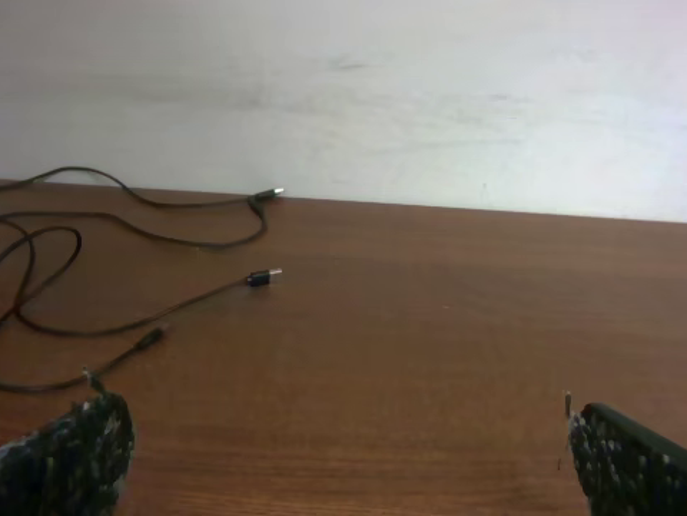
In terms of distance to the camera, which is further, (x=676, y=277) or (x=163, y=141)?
(x=163, y=141)

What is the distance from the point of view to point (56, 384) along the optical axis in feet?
1.08

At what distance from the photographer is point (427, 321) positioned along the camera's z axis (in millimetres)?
404

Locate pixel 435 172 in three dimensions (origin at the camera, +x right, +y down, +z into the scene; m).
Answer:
(0.121, -0.111, 0.603)

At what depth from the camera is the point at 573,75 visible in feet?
1.73

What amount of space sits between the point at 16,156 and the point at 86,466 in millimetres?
716

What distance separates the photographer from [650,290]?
0.46 meters

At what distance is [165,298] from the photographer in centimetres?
42.5

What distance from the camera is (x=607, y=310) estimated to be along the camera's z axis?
42.6 cm

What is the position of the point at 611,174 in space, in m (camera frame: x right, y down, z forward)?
(0.345, -0.108, 0.580)

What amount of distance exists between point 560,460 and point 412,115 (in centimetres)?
41.9

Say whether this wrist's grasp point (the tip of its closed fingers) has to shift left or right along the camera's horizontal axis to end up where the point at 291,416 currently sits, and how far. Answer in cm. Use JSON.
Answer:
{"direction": "left", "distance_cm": 3.8}

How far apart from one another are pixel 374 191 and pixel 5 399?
44.6cm

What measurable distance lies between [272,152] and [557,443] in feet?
1.53

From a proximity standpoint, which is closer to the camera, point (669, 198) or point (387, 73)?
point (387, 73)

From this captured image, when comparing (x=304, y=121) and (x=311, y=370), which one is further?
(x=304, y=121)

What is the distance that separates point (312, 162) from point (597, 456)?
55.7cm

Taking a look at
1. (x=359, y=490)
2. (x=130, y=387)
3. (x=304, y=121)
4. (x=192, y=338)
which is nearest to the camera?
(x=359, y=490)

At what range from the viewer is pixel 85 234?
0.53 m

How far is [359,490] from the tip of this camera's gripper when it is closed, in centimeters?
19.7

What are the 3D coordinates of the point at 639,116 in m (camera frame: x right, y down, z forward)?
(0.358, -0.171, 0.543)

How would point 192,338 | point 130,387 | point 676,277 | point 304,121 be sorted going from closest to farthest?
point 130,387, point 192,338, point 676,277, point 304,121

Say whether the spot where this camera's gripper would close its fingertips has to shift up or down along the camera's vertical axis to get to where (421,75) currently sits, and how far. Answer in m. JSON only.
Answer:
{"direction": "up", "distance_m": 0.250}

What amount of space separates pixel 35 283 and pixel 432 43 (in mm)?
480

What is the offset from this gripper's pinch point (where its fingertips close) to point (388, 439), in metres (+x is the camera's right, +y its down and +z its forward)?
(0.026, 0.082, 0.202)

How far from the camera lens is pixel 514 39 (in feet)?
1.69

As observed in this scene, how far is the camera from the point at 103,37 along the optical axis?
560 millimetres
